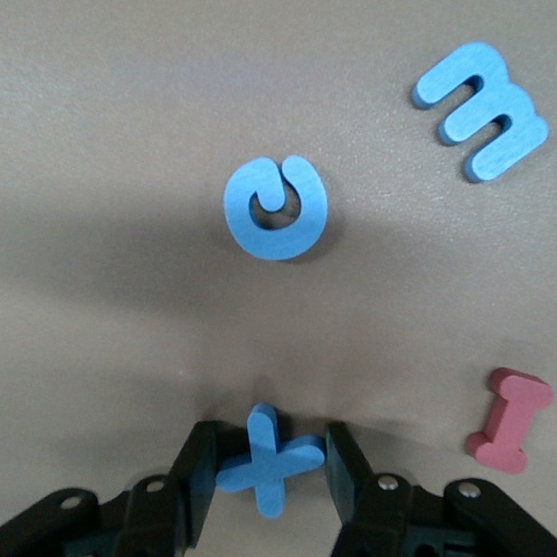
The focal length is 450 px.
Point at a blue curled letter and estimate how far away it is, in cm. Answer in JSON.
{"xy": [258, 179], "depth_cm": 13.5}
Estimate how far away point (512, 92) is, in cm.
12.6
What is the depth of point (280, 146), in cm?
13.9
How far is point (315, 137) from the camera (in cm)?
13.8
